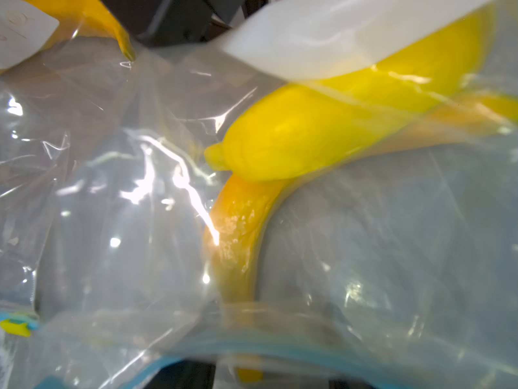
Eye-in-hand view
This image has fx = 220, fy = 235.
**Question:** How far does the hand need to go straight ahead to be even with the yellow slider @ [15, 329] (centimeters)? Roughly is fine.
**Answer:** 1 centimeter

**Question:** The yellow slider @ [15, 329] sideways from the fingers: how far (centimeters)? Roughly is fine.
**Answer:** left 14 centimeters

